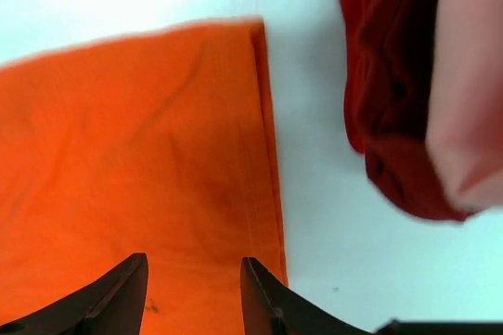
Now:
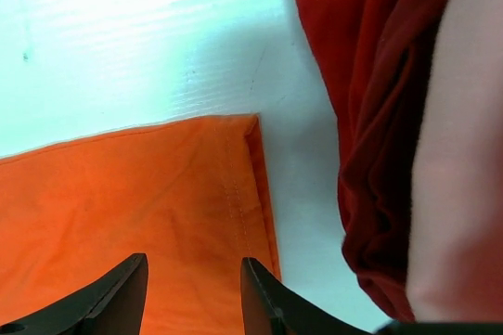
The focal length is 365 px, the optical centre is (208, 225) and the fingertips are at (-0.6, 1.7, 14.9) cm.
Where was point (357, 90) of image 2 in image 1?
out of view
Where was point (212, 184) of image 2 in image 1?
[214, 100]
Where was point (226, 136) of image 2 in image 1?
[230, 44]
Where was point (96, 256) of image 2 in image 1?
[92, 182]
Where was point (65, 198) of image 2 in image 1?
[59, 114]
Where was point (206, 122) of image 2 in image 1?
[209, 27]
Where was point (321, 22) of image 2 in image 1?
out of view
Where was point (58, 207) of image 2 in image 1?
[52, 125]
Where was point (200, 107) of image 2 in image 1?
[201, 6]
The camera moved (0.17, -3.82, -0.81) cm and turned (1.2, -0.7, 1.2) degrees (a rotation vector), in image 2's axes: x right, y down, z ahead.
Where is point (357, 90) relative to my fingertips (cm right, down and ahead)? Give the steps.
In image 1: out of view, so can't triangulate
Estimated depth ≈ 13.2 cm
Right of the camera = (x − centre x) × depth / focal length = (357 − 208) × 13.2 / 365 = 5.4 cm
Down from the camera = (y − centre y) × depth / focal length = (90 − 225) × 13.2 / 365 = -4.9 cm
Offset = (right, down, depth) − fingertips = (5.4, -4.9, 13.2) − (-0.6, 1.7, 14.9) = (6.0, -6.6, -1.7) cm
Would the fingertips close on that exact spot? no
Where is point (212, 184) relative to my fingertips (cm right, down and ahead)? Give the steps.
In image 1: (214, 100)
Lens distortion: small
Corrected for the turn = (214, 100) rotated by (-1.2, 0.7, -1.2) degrees = (216, 108)
Disparity in y = 108 − 184 = -76 px
Pixels from centre = 108 − 225 = -117 px
Depth = (focal length × move down − pixels from centre × move ahead) / disparity = (365 × (-3.82) − (-117) × (-0.81)) / (-76) = (-1394.3 − 94.77) / (-76) = -1489.07 / (-76) = 19.6 cm
Right of the camera = (x − centre x) × depth / focal length = (212 − 208) × 19.6 / 365 = 0.2 cm
Down from the camera = (y − centre y) × depth / focal length = (184 − 225) × 19.6 / 365 = -2.2 cm
Offset = (right, down, depth) − fingertips = (0.2, -2.2, 19.6) − (-0.6, 1.7, 14.9) = (0.8, -3.9, 4.7) cm
Would the fingertips close on that exact spot? no
